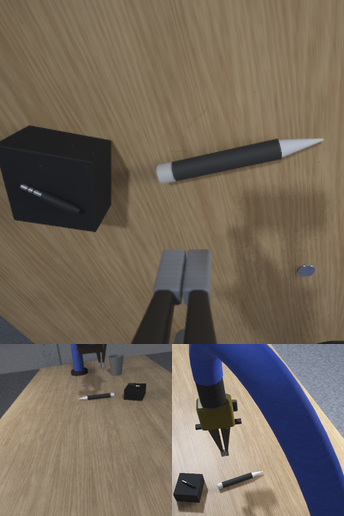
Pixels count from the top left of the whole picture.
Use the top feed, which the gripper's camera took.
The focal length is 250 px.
The coin - up or down from the gripper's centerline in the wrist image? Tell me briefly.
That's a move down.
Which way to the marker from the tool tip, left or right? Tell me briefly.
It's right for the marker.
Forward distance along the gripper's axis, fingertips to the marker? Tell me briefly.
9.5 cm or so.
In which lateral direction, left or right, does the box sit relative to the gripper? Tell me briefly.
The answer is left.
What's the sideways correction so the jaws line up with the coin? Tell me briefly.
10.8 cm right, roughly.
Distance of the coin from the lens? Tell me briefly.
Close to 26.2 cm.
What is the projected distance from the fingertips to the box along the approach direction? Tell me briefly.
About 7.2 cm along the axis.
